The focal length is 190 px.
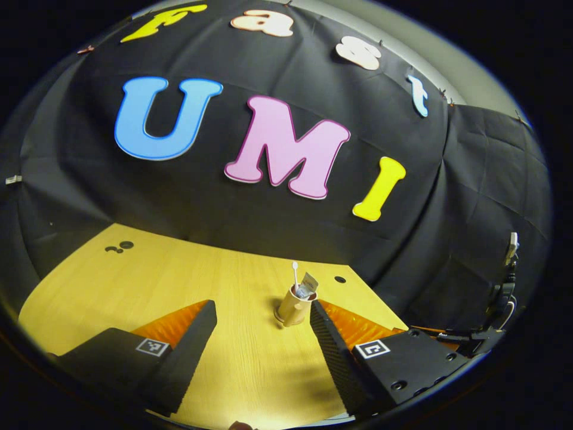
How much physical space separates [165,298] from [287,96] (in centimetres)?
70.5

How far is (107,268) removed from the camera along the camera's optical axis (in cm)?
32.6

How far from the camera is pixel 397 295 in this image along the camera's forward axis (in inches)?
32.83

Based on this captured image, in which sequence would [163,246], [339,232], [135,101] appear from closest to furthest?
[135,101] → [163,246] → [339,232]

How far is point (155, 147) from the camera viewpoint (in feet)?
1.399

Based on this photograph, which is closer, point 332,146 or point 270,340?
point 270,340

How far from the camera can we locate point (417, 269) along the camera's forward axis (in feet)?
2.627

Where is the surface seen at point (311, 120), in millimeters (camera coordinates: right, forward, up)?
(84, 515, 323)

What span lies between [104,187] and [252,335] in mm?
697

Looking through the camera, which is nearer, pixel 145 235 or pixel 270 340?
pixel 270 340

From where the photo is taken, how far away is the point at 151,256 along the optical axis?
47.7 centimetres

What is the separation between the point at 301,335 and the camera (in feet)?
1.244

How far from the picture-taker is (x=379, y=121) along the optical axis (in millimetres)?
556

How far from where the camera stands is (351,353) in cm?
6.9

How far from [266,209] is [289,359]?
49.6cm

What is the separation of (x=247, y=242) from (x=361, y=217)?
0.452 meters

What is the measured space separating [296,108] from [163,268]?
66.5 cm

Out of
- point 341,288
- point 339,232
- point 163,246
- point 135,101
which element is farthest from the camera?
point 339,232

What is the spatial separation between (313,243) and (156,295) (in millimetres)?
576

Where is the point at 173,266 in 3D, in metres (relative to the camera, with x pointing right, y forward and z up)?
(-0.332, 0.479, -0.175)

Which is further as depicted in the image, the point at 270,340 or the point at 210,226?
the point at 210,226

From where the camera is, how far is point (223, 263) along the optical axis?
1.964 ft

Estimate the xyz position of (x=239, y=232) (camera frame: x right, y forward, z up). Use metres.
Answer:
(-0.163, 0.648, -0.070)
